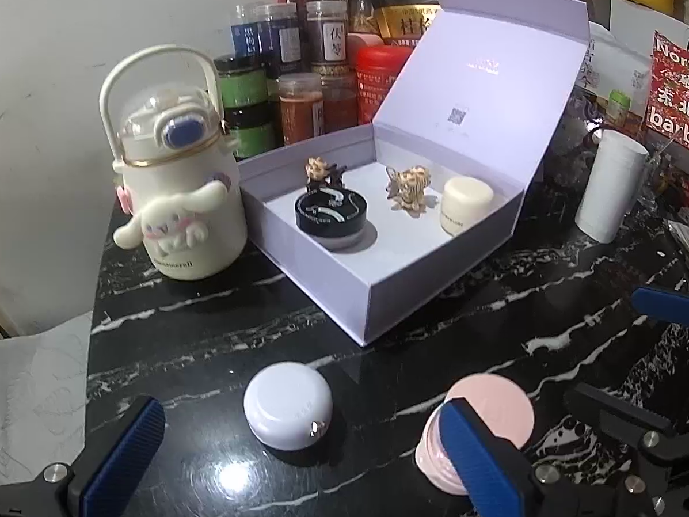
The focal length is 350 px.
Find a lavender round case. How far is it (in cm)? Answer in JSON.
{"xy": [286, 404], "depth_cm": 18.5}
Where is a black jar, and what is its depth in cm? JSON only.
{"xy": [328, 211], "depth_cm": 31.3}
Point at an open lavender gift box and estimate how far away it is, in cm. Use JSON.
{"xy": [435, 283], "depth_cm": 26.7}
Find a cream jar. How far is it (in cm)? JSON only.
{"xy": [467, 203], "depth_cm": 29.5}
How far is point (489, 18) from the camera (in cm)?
30.5
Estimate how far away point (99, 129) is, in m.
0.491
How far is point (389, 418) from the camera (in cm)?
21.1
